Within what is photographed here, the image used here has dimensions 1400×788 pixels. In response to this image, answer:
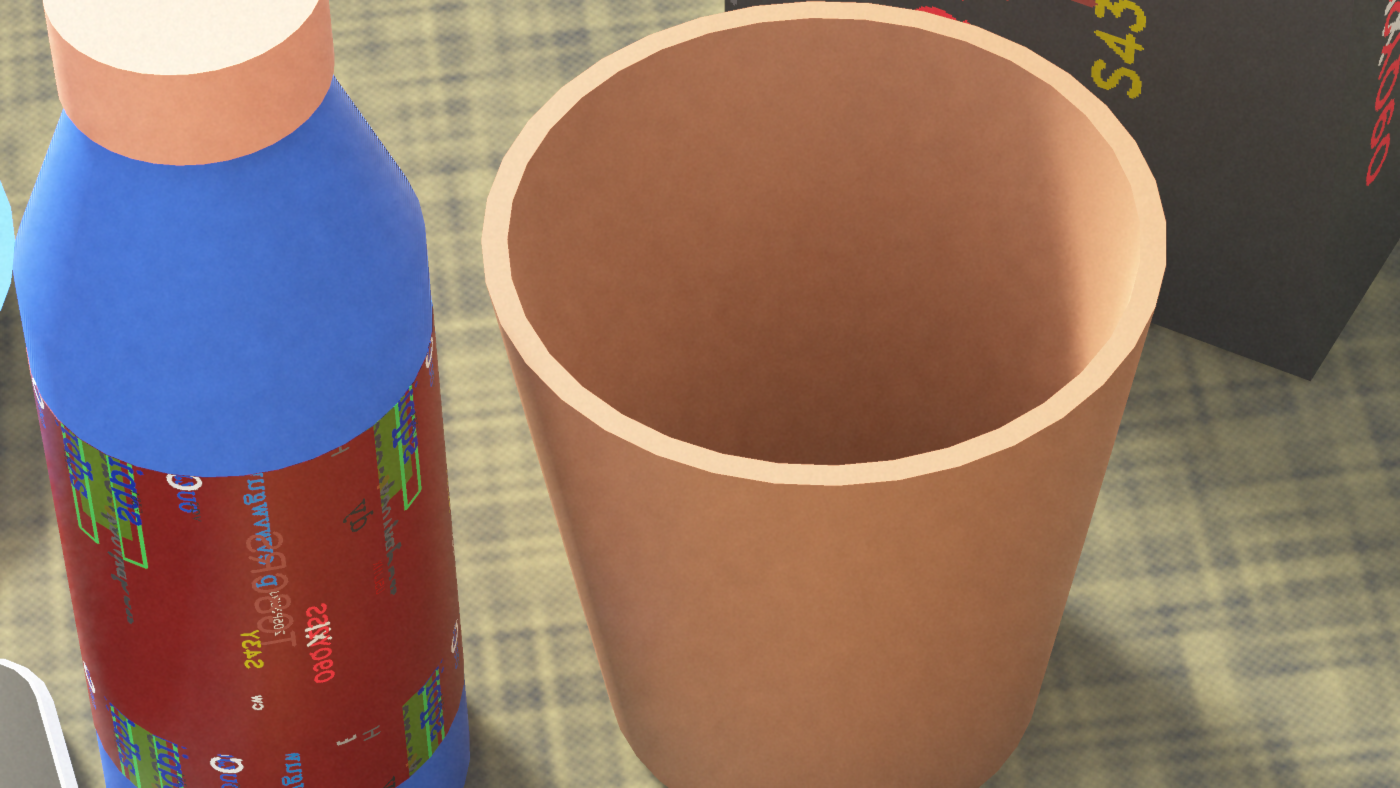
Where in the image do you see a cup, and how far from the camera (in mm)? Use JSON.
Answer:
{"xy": [823, 325], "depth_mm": 588}

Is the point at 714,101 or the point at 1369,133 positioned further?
the point at 1369,133

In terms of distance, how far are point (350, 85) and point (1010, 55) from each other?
0.14 m

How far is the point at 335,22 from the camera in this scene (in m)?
0.68

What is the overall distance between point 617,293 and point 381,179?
0.221 ft

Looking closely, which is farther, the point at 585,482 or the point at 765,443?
the point at 765,443

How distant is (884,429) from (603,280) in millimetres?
50

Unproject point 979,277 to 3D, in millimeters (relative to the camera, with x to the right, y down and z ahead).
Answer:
(35, -15, 575)

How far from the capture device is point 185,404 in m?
0.50

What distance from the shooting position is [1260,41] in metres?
0.59

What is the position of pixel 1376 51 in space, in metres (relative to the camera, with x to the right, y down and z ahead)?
(0.087, -0.044, 0.593)

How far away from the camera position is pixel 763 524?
0.52m

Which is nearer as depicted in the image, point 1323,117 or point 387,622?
point 387,622

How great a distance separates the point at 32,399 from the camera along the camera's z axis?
627 mm

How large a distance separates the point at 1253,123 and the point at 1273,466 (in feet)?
0.16

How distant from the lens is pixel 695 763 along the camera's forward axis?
0.57 metres

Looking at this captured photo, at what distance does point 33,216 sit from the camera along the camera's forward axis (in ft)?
1.67

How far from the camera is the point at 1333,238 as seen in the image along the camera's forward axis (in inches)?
23.91
